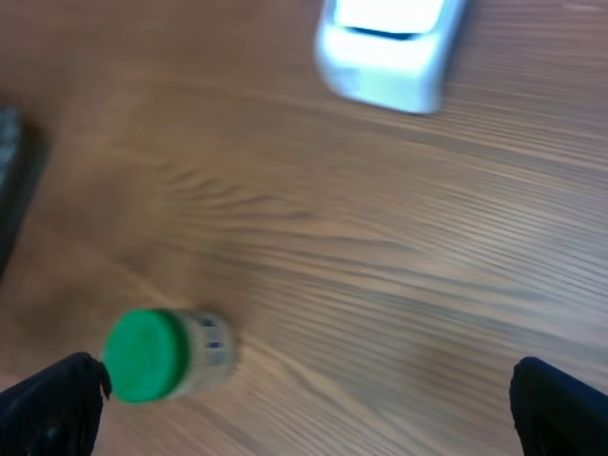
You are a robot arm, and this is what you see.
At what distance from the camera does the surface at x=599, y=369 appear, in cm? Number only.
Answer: 25.1
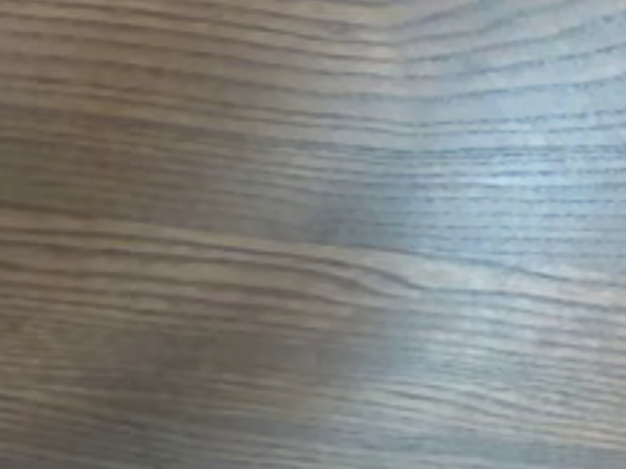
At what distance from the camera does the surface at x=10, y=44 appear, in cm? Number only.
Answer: 37.2
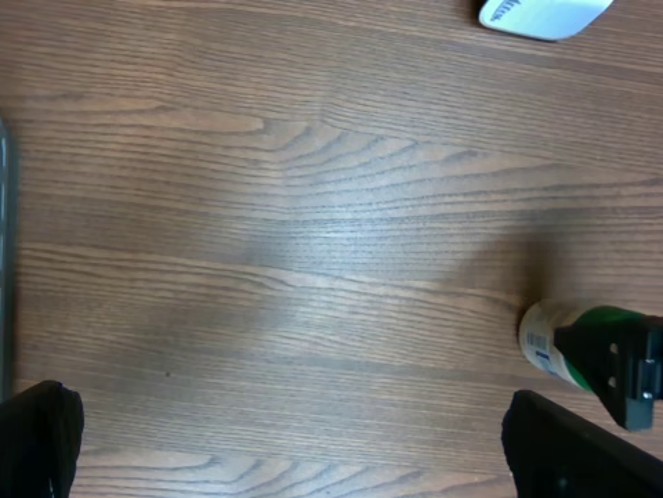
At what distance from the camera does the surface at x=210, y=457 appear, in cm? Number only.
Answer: 36.7
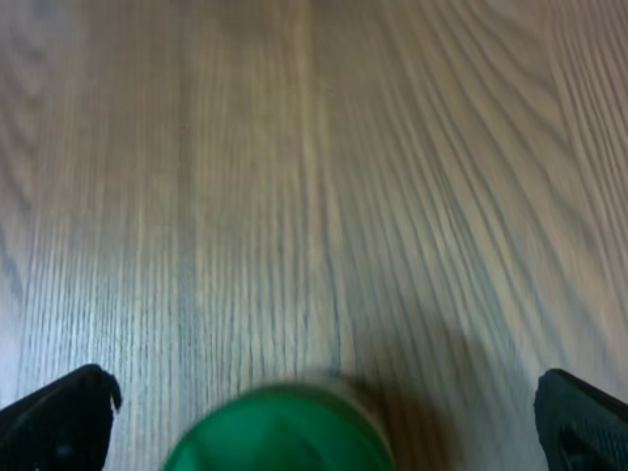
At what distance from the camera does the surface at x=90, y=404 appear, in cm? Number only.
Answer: 8.3
